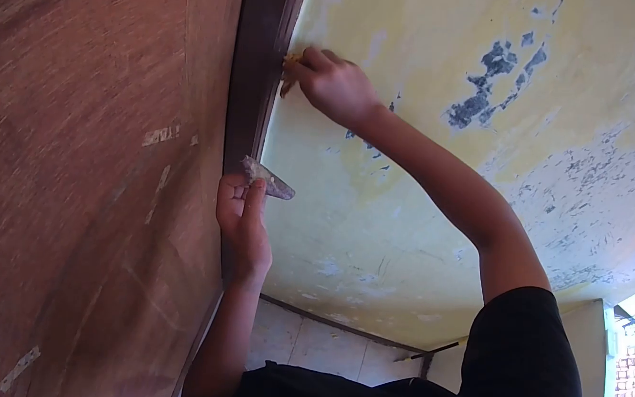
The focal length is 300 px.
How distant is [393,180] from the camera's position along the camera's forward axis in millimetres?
585

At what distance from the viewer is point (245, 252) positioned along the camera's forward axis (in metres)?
0.358

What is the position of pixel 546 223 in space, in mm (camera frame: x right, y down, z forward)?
(521, 49, 518)

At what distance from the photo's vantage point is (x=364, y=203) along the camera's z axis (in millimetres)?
660

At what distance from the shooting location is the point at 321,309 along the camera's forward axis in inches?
51.33

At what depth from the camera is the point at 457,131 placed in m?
0.451

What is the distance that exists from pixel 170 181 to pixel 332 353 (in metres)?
1.340

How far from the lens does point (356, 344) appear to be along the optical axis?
147.6cm

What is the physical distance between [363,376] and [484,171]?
133.5 cm

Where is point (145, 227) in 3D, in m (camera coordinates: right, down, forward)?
(-0.240, 0.039, 0.359)

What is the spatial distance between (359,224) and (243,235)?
0.422 meters

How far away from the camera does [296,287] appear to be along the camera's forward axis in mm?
1186

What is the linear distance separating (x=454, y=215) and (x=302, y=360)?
125.5cm

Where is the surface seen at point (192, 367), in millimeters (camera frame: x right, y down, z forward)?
(-185, 249, 354)

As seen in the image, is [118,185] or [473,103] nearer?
[118,185]

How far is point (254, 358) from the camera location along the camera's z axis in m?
1.259

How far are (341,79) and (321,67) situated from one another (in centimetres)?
3.2

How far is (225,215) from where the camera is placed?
36.4 centimetres

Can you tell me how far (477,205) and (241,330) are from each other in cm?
37.1
